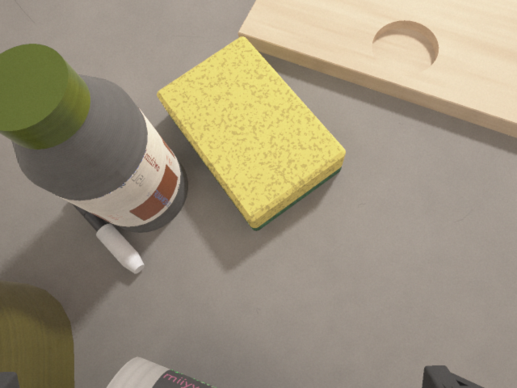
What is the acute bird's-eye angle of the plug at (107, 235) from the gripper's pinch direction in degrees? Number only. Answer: 45
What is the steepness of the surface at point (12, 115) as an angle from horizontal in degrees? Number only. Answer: 0
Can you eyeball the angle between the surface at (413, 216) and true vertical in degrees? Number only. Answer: 90
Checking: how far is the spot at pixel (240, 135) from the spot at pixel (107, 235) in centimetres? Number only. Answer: 8.3
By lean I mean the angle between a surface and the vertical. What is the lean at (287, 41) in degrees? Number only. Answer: 90
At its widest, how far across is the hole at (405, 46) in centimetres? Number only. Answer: 3.5
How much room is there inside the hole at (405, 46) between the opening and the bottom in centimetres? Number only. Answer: 0.6
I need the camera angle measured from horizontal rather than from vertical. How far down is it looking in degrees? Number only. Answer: 72
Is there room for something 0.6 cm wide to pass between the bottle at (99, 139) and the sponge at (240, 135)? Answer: Yes.
